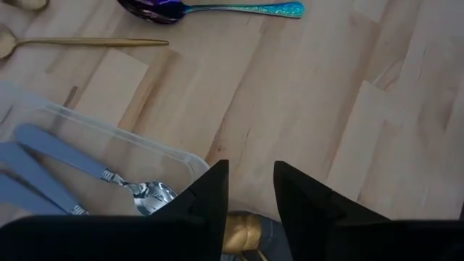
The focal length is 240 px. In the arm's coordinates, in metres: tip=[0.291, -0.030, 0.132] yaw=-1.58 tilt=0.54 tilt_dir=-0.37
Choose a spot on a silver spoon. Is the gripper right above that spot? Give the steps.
Silver spoon: at (152, 193)
Where the gripper would land: (215, 171)
Error right in the picture ≈ -0.061 m
Error up in the picture ≈ -0.021 m
Picture right, in the arm's axes = (cos(yaw), sin(yaw)) = (cos(-1.58), sin(-1.58)) = (-0.009, -1.000)
Picture up, in the arm's axes = (-sin(yaw), cos(yaw)) = (1.000, -0.009)
Move = error right × picture right + error up × picture up = -0.061 × (-0.009, -1.000) + (-0.021) × (1.000, -0.009) = (-0.020, 0.061) m
New position = tip + move = (0.291, -0.030) + (-0.020, 0.061) = (0.271, 0.031) m
Length of the move = √((-0.020)² + 0.061²) = 0.064 m
Lined up (within 0.02 m)? 0.064 ≥ 0.02, so no
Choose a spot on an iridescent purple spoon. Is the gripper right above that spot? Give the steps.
Iridescent purple spoon: at (163, 11)
Where the gripper would land: (215, 171)
Error right in the picture ≈ -0.057 m
Error up in the picture ≈ 0.156 m
Picture right, in the arm's axes = (cos(yaw), sin(yaw)) = (cos(-1.58), sin(-1.58)) = (-0.009, -1.000)
Picture up, in the arm's axes = (-sin(yaw), cos(yaw)) = (1.000, -0.009)
Move = error right × picture right + error up × picture up = -0.057 × (-0.009, -1.000) + 0.156 × (1.000, -0.009) = (0.157, 0.056) m
New position = tip + move = (0.291, -0.030) + (0.157, 0.056) = (0.448, 0.026) m
Length of the move = √(0.157² + 0.056²) = 0.167 m
Lined up (within 0.02 m)? 0.167 ≥ 0.02, so no
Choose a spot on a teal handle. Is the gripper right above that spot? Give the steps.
Teal handle: at (286, 11)
Where the gripper would land: (215, 171)
Error right in the picture ≈ 0.080 m
Error up in the picture ≈ 0.187 m
Picture right, in the arm's axes = (cos(yaw), sin(yaw)) = (cos(-1.58), sin(-1.58)) = (-0.009, -1.000)
Picture up, in the arm's axes = (-sin(yaw), cos(yaw)) = (1.000, -0.009)
Move = error right × picture right + error up × picture up = 0.080 × (-0.009, -1.000) + 0.187 × (1.000, -0.009) = (0.186, -0.082) m
New position = tip + move = (0.291, -0.030) + (0.186, -0.082) = (0.477, -0.112) m
Length of the move = √(0.186² + (-0.082)²) = 0.203 m
Lined up (within 0.02 m)? 0.203 ≥ 0.02, so no
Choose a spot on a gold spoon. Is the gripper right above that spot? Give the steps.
Gold spoon: at (17, 43)
Where the gripper would land: (215, 171)
Error right in the picture ≈ -0.190 m
Error up in the picture ≈ 0.119 m
Picture right, in the arm's axes = (cos(yaw), sin(yaw)) = (cos(-1.58), sin(-1.58)) = (-0.009, -1.000)
Picture up, in the arm's axes = (-sin(yaw), cos(yaw)) = (1.000, -0.009)
Move = error right × picture right + error up × picture up = -0.190 × (-0.009, -1.000) + 0.119 × (1.000, -0.009) = (0.121, 0.189) m
New position = tip + move = (0.291, -0.030) + (0.121, 0.189) = (0.412, 0.159) m
Length of the move = √(0.121² + 0.189²) = 0.224 m
Lined up (within 0.02 m)? 0.224 ≥ 0.02, so no
